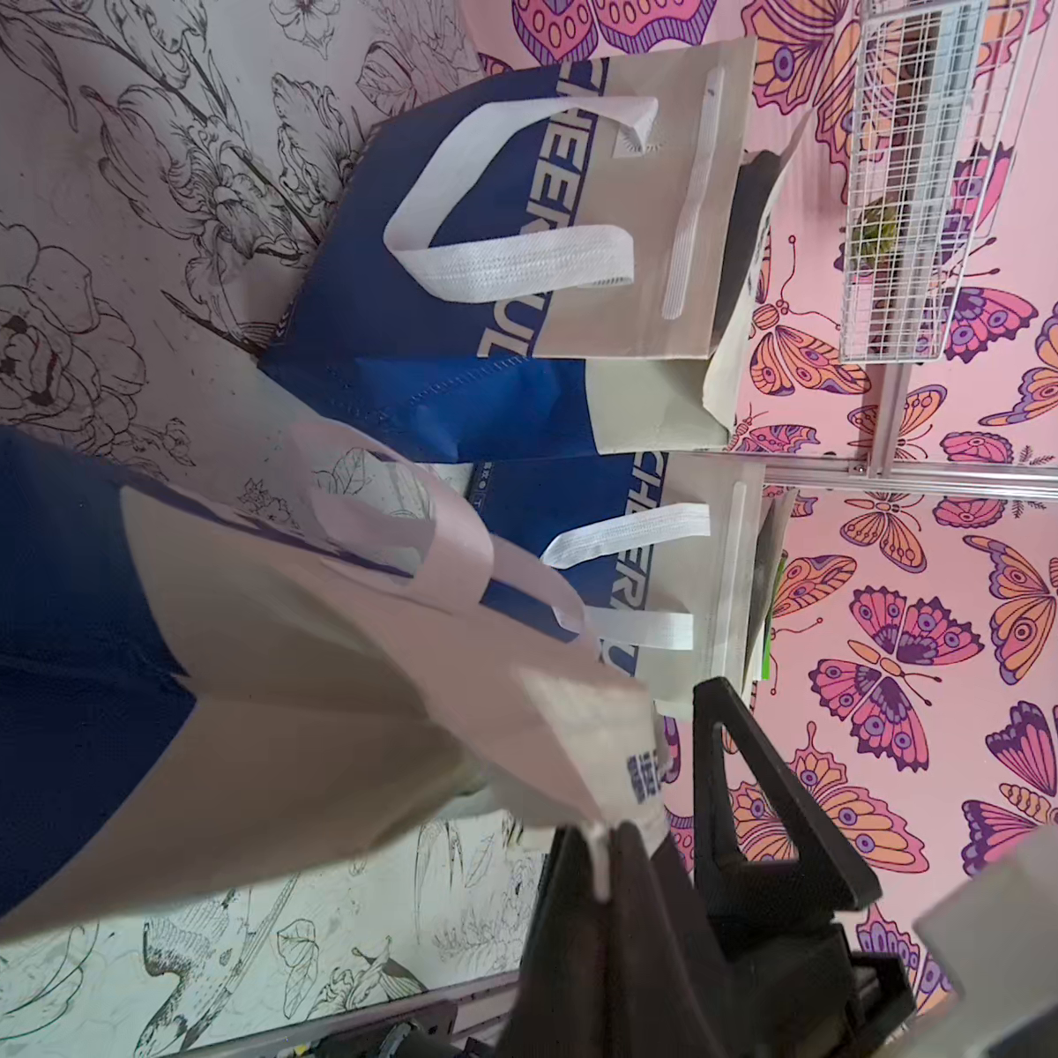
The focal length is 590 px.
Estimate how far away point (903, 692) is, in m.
0.789
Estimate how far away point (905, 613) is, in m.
0.835
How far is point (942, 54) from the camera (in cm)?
46.9
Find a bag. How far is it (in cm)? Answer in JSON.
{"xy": [526, 288], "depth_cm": 29.0}
